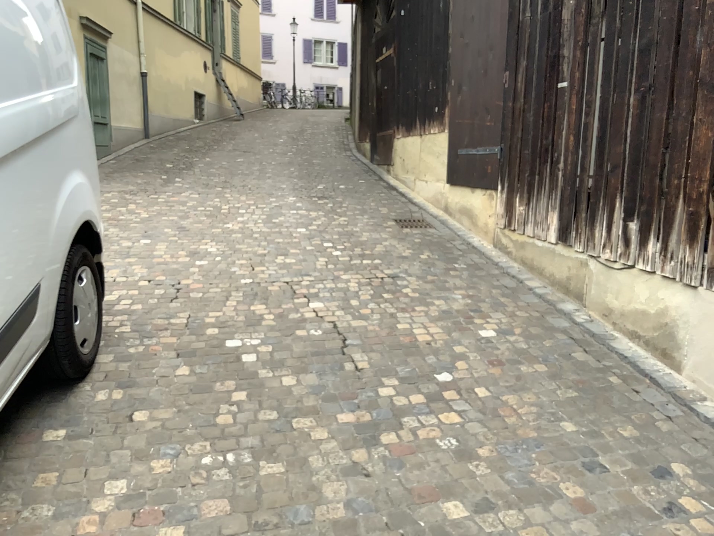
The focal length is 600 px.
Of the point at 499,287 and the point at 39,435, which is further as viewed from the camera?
the point at 499,287

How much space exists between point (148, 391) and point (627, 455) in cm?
221

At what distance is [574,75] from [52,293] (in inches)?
141

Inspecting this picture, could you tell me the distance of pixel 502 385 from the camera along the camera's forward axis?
10.2ft

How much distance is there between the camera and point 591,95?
396 cm

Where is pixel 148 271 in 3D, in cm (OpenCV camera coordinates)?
(-160, 2, 469)

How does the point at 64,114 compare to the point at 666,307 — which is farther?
the point at 666,307

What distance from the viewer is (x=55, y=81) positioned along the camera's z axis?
2705 millimetres

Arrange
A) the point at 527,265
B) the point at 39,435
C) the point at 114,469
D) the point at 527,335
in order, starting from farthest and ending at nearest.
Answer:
the point at 527,265
the point at 527,335
the point at 39,435
the point at 114,469

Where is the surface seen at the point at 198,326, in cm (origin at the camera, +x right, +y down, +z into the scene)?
(-95, 36, 372)

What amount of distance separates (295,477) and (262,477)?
0.13m

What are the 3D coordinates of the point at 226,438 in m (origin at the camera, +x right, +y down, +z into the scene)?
(-0.54, 0.73, 2.57)

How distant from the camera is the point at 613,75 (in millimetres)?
3697

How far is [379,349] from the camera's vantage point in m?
3.51

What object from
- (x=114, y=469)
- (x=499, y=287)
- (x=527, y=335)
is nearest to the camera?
(x=114, y=469)

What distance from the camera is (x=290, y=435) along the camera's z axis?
8.58 ft

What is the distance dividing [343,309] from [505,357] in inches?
46.0

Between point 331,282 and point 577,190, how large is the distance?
1905mm

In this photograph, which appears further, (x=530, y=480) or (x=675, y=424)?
(x=675, y=424)

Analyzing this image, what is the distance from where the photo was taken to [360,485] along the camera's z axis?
2289 mm

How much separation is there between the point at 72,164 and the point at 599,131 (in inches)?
123

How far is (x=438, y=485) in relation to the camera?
2295 mm

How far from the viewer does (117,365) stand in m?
3.17
